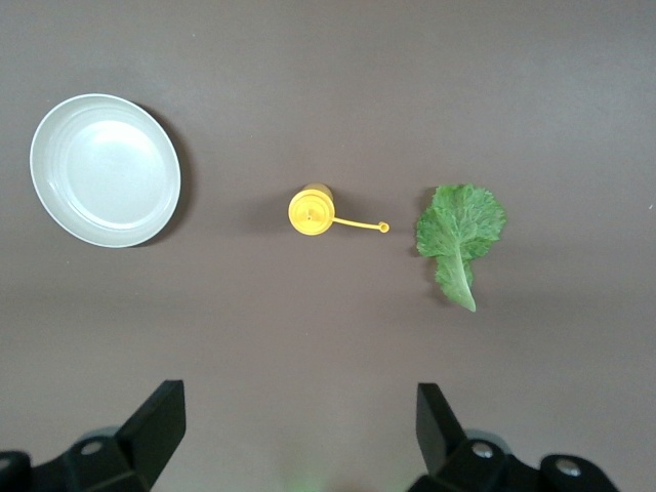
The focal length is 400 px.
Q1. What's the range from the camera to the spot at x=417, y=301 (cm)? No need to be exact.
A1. Approximately 58 cm.

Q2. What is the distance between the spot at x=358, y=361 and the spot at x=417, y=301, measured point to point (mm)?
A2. Close to 129 mm.

